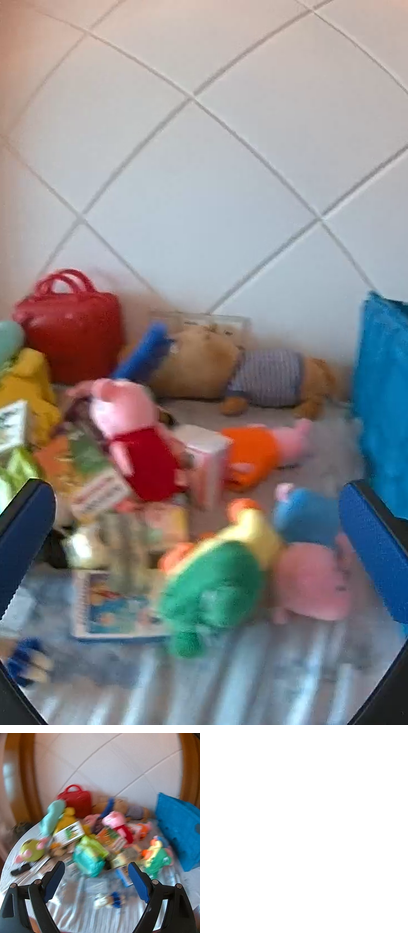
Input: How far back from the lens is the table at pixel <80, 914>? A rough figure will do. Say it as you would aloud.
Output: ten inches
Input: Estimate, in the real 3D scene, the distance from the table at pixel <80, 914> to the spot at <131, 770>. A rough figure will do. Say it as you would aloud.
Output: thirty-nine inches
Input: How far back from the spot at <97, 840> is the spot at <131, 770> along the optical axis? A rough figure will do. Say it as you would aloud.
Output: nine inches
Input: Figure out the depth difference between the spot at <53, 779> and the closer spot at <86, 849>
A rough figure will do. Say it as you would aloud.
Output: twelve inches
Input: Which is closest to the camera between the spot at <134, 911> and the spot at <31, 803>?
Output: the spot at <134, 911>
